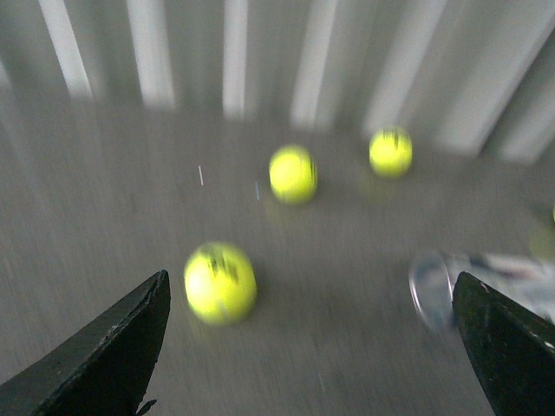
Where along the depth axis is the spot at pixel (270, 111), counting from the camera? A rough figure will do.
Answer: around 69 cm
How far does the camera sit from the spot at pixel (537, 230)? A rough figure will do.
Answer: around 54 cm
What's the camera depth reading for the spot at pixel (462, 192)? A rough figure will do.
Answer: around 59 cm
